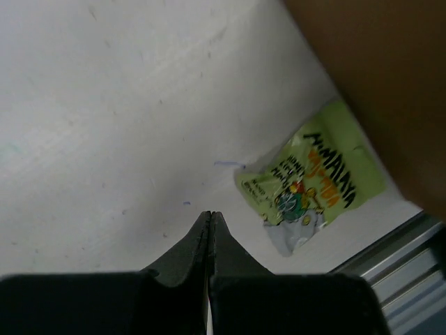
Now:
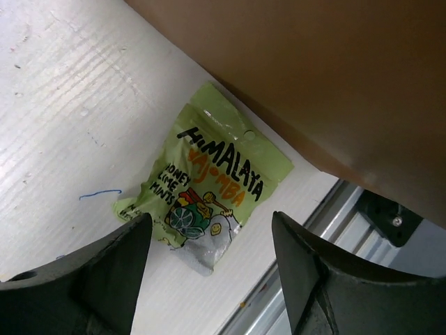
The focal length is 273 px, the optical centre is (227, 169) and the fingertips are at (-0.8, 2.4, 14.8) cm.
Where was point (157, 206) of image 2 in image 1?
[274, 186]
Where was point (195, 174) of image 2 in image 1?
[309, 170]
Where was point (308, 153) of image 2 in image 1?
[403, 179]
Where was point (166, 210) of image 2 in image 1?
[279, 192]
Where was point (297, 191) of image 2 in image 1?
[379, 211]
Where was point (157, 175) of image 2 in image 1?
[280, 162]
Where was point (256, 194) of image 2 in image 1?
[347, 202]
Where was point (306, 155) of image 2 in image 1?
[399, 182]
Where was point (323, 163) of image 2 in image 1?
[414, 192]
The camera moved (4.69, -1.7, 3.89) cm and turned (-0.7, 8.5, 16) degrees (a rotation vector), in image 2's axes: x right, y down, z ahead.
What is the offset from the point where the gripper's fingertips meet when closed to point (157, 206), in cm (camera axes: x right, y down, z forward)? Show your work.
In image 1: (274, 186)
Lens distortion: small
Corrected for the turn = (274, 186) rotated by (0.7, -8.5, -16) degrees = (236, 175)
Parallax in x = 236 - 157 = 79 px
Pixels from centre = 236 - 227 = 9 px
Depth = (focal length × move right - pixels from centre × move ahead) / parallax = (273 × 4.69 - 9 × 3.89) / 79 = (1280.37 - 35.01) / 79 = 1245.36 / 79 = 15.8 cm
Right of the camera = (x - centre x) × depth / focal length = (157 - 227) × 15.8 / 273 = -4.1 cm
Down from the camera = (y - centre y) × depth / focal length = (206 - 169) × 15.8 / 273 = 2.1 cm
From the fingertips = (right, down, depth) - fingertips = (-4.1, 2.1, 15.8) - (-0.8, 2.4, 14.8) = (-3.3, -0.3, 1.0) cm
If I closed now, would that point be between the fingertips? maybe
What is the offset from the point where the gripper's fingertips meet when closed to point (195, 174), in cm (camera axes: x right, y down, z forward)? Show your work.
In image 1: (309, 170)
Lens distortion: small
Corrected for the turn = (309, 170) rotated by (0.7, -8.5, -16) degrees = (264, 150)
Parallax in x = 264 - 195 = 69 px
Pixels from centre = 264 - 227 = 37 px
Depth = (focal length × move right - pixels from centre × move ahead) / parallax = (273 × 4.69 - 37 × 3.89) / 69 = (1280.37 - 143.93) / 69 = 1136.44 / 69 = 16.5 cm
Right of the camera = (x - centre x) × depth / focal length = (195 - 227) × 16.5 / 273 = -1.9 cm
Down from the camera = (y - centre y) × depth / focal length = (174 - 169) × 16.5 / 273 = 0.3 cm
From the fingertips = (right, down, depth) - fingertips = (-1.9, 0.3, 16.5) - (-0.8, 2.4, 14.8) = (-1.1, -2.1, 1.7) cm
If I closed now, would that point be between the fingertips? no
